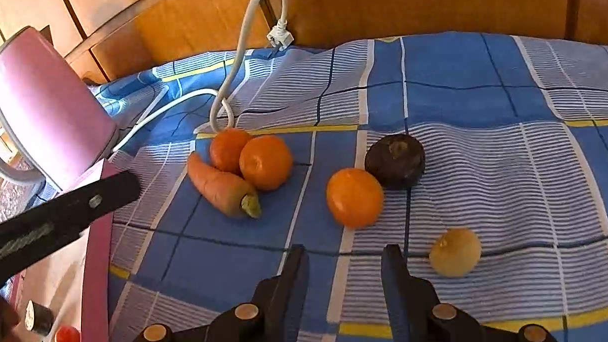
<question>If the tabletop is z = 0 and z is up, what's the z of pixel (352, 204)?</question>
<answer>1.8 cm</answer>
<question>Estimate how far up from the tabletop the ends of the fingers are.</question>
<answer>4.5 cm</answer>
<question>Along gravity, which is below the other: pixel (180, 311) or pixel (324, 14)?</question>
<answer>pixel (180, 311)</answer>
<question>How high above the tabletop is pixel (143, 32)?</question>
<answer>10.0 cm</answer>
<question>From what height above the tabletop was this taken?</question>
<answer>16.3 cm</answer>
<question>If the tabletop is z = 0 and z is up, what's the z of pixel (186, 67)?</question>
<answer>2.3 cm</answer>
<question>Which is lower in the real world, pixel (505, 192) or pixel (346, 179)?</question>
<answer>pixel (505, 192)</answer>
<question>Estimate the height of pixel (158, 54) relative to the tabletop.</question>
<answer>5.3 cm</answer>
